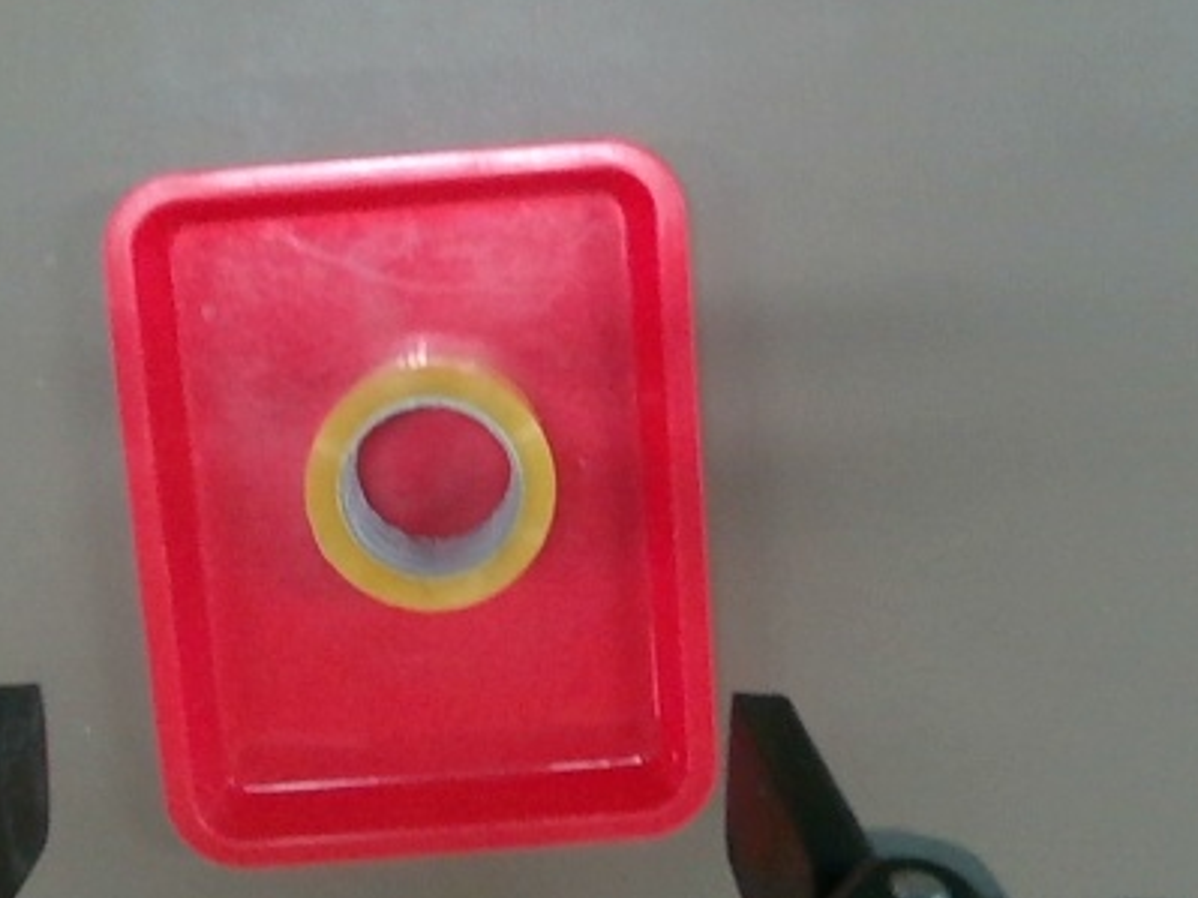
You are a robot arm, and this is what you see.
the tape span across = 0.110 metres
camera range to the tape = 0.522 metres
line length the tray @ x=259, y=713 to the tape @ x=430, y=593 = 0.128 metres
the tray range from camera = 0.579 metres
